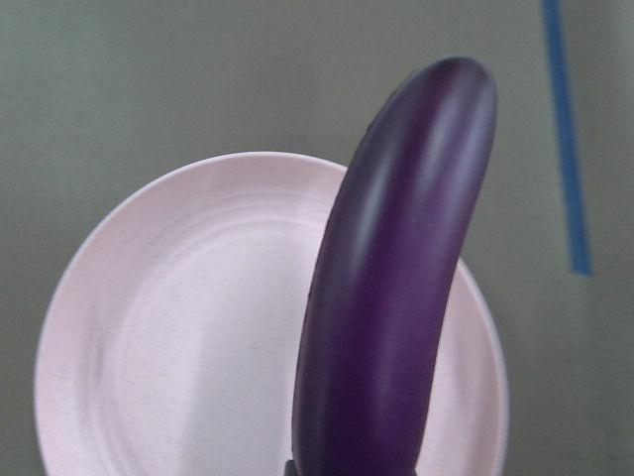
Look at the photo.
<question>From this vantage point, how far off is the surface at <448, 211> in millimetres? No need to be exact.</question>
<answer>115</answer>
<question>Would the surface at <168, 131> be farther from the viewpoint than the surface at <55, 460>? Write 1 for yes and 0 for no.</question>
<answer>1</answer>
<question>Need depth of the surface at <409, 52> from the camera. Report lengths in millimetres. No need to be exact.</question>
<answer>290</answer>
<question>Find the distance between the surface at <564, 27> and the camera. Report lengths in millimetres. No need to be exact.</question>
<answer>285</answer>
